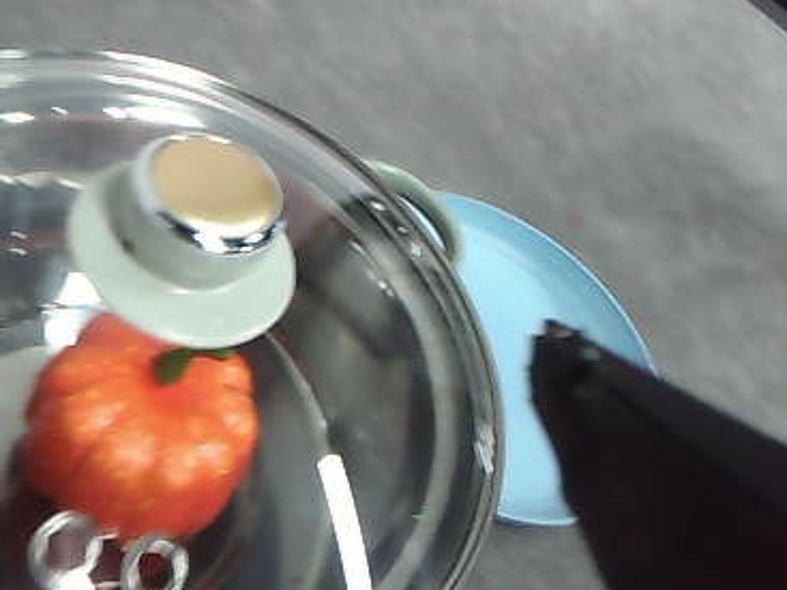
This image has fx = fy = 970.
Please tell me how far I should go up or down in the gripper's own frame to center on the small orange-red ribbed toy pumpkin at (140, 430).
12.6 cm down.

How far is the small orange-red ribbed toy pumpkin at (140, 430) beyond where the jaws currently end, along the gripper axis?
Roughly 15.7 cm.

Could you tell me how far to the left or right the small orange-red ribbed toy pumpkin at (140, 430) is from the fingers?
3.8 cm to the left.

